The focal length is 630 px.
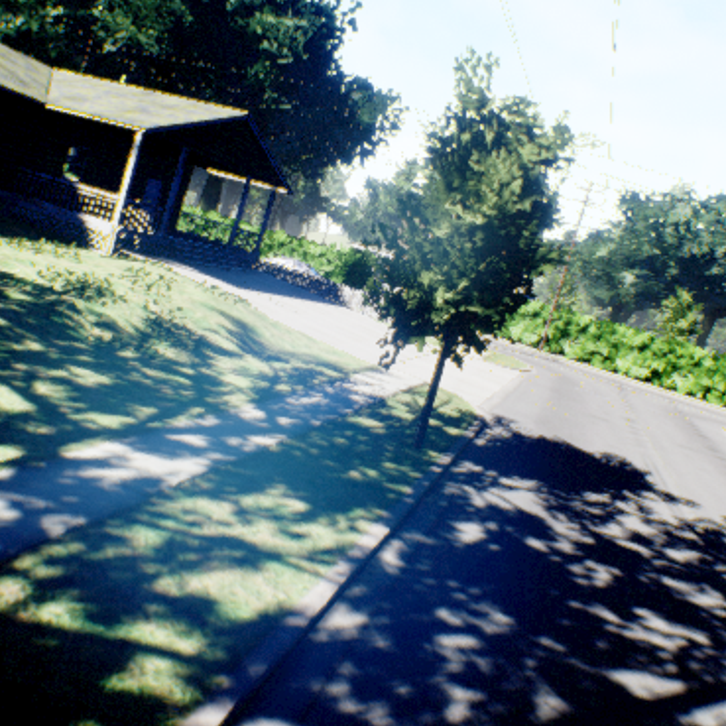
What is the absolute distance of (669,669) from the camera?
21.4ft

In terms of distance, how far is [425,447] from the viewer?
11320 mm

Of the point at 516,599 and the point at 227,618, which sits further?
the point at 516,599

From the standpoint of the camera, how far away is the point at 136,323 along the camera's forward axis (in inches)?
520

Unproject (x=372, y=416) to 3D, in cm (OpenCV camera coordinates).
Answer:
(19, 95, 1240)

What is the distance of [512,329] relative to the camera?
45.5m

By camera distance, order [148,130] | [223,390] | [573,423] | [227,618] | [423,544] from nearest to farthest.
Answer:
[227,618]
[423,544]
[223,390]
[573,423]
[148,130]

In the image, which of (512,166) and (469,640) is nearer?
(469,640)

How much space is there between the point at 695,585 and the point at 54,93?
2505 centimetres

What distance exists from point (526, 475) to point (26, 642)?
30.4 feet

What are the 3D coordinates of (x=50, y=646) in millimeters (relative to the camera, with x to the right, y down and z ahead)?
(-1976, 1752, 4245)

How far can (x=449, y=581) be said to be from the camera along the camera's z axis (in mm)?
6977

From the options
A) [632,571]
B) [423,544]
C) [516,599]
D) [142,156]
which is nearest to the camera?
[516,599]

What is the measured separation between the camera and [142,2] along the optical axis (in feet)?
196

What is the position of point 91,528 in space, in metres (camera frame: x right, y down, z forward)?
(-2.35, 1.39, 5.68)

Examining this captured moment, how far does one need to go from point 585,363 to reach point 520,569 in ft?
138

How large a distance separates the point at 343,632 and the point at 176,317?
10.3 metres

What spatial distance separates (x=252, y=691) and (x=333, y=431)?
6202 millimetres

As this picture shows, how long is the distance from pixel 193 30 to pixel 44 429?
6987 centimetres

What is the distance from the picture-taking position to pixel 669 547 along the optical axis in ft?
33.4

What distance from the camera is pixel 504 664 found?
5.79 meters

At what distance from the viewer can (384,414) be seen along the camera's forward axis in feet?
42.1
